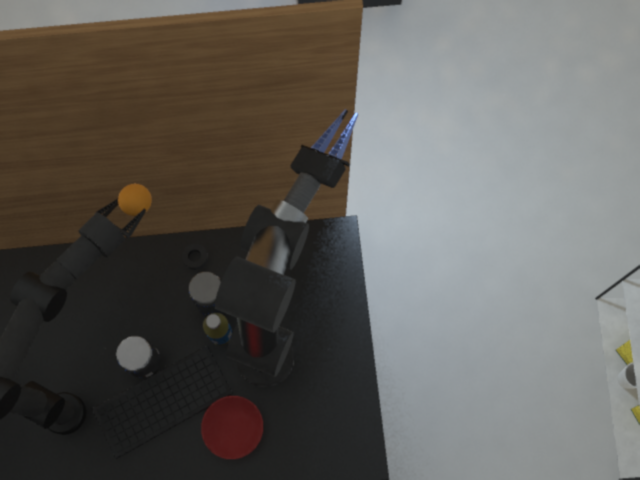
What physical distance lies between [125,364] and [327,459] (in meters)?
0.506

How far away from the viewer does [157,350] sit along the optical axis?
1893 millimetres

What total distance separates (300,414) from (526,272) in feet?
3.751

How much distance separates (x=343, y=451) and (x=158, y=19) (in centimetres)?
102.2

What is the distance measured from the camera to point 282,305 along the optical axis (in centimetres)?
142.0

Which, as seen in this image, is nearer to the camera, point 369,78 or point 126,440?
point 126,440

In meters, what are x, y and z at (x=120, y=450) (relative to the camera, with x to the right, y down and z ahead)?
(-0.454, 0.479, 1.820)

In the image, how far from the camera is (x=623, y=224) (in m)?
2.734

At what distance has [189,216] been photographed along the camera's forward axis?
2.472 metres

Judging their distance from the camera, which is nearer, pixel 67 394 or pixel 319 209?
pixel 67 394

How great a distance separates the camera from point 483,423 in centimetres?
252.8

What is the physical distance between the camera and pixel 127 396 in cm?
186.1

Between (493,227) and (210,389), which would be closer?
(210,389)

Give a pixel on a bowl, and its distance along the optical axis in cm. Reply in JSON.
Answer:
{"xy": [232, 427], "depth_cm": 184.8}

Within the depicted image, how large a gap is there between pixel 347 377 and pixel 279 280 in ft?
1.811

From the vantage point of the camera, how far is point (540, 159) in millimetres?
2810

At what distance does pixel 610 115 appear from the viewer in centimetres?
286.3

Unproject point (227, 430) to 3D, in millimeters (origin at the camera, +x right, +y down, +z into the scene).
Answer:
(-213, 439, 1846)
